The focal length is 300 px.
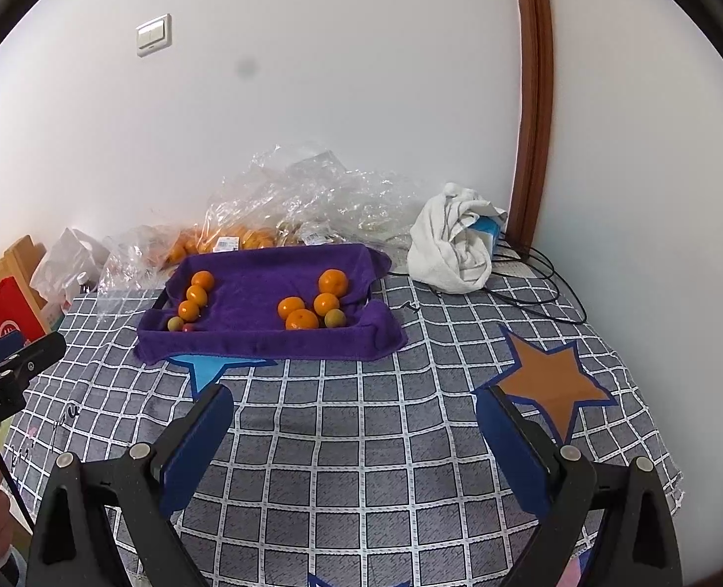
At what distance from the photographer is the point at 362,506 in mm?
212

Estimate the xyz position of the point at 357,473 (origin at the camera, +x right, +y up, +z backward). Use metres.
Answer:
(-0.003, -0.159, -0.236)

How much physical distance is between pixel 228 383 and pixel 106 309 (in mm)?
342

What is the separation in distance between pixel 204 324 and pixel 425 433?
329 millimetres

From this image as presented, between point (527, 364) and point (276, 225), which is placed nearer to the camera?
point (527, 364)

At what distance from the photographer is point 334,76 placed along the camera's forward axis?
0.48 metres

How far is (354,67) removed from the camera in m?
0.47

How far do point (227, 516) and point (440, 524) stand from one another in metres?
0.18

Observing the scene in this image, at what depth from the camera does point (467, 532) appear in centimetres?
18.4

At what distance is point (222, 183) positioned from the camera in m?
0.55

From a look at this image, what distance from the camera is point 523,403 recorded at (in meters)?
0.28

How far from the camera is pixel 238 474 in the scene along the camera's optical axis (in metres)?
0.23

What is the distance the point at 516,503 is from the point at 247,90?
0.75 metres

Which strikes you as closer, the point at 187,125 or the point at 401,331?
the point at 401,331

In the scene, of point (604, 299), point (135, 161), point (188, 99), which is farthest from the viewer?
point (135, 161)

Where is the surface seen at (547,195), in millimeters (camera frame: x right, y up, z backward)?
(410, 217, -557)

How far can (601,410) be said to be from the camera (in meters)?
0.26

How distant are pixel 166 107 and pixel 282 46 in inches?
10.88

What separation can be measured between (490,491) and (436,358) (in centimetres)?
16.7

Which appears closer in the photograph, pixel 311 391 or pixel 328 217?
pixel 311 391

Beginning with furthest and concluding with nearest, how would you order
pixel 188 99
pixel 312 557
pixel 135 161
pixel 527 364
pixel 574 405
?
pixel 135 161, pixel 188 99, pixel 527 364, pixel 574 405, pixel 312 557

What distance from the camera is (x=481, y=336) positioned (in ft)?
1.23

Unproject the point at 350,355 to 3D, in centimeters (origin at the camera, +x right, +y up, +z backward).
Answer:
(-1.3, -7.2, -35.1)
